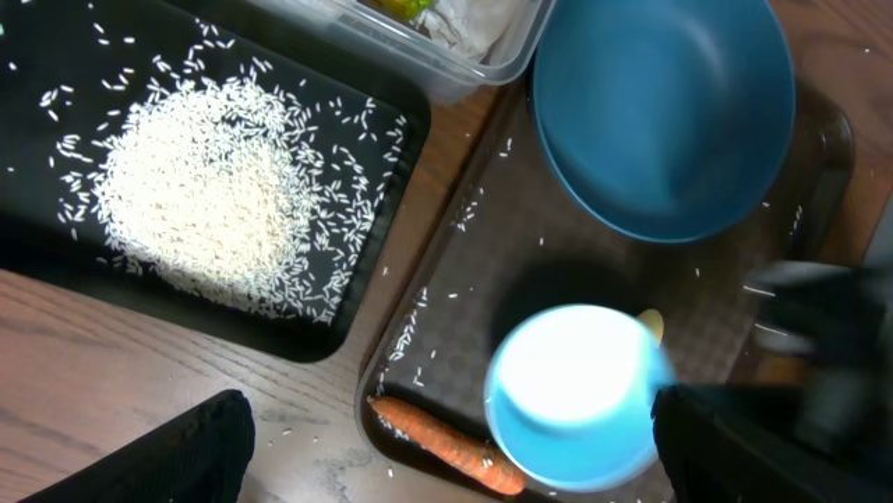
[request] Is the black tray at pixel (x=53, y=49) closer to the left or right edge of the photo?
[reply] Left
[request] Does the dark blue plate at pixel (x=664, y=71) fall inside the right half of the frame?
[reply] Yes
